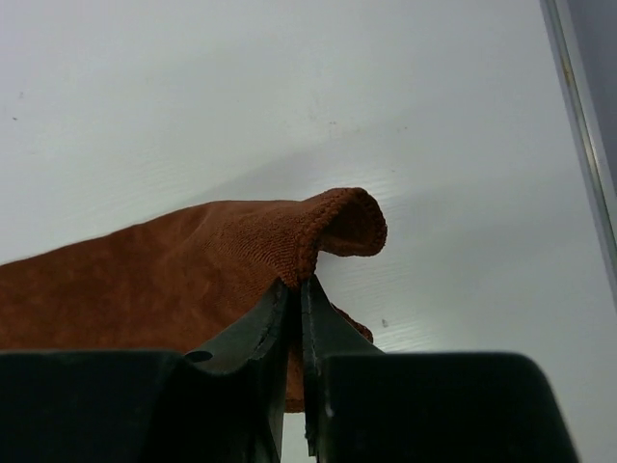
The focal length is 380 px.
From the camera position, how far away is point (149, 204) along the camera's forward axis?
316 mm

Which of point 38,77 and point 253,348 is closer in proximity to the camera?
point 253,348

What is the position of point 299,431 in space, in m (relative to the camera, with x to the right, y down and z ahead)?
(-0.002, 0.031, 0.060)

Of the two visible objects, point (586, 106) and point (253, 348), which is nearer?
point (253, 348)

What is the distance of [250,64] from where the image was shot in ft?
1.05

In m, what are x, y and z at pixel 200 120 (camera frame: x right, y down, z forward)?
(-0.092, -0.095, 0.318)

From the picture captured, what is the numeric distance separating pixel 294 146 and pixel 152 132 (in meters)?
0.12

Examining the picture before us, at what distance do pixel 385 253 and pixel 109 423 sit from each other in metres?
0.30

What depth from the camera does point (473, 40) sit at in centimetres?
32.2

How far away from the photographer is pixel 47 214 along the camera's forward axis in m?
0.32

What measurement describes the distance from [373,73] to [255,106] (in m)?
0.10

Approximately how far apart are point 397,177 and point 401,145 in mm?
27

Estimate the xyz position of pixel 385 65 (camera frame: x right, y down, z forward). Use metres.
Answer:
(0.063, -0.143, 0.320)

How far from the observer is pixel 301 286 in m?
0.13

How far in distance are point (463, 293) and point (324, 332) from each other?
10.27 inches

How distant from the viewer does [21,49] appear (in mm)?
318

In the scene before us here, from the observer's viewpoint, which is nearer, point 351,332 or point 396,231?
point 351,332

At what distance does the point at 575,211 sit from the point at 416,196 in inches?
5.34

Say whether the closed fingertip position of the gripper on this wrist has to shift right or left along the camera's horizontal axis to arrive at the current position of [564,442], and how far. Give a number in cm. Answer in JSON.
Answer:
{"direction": "right", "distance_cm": 2.6}

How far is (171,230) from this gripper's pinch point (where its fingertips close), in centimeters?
19.1

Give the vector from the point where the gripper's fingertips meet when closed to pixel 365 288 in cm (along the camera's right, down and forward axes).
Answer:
(5.1, 2.6, 16.6)

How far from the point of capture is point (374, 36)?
1.052 ft

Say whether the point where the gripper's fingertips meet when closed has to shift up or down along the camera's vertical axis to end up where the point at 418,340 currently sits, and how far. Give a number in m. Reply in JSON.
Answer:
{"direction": "down", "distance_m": 0.069}

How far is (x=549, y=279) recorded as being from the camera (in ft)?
1.04

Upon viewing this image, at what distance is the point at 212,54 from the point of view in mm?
319
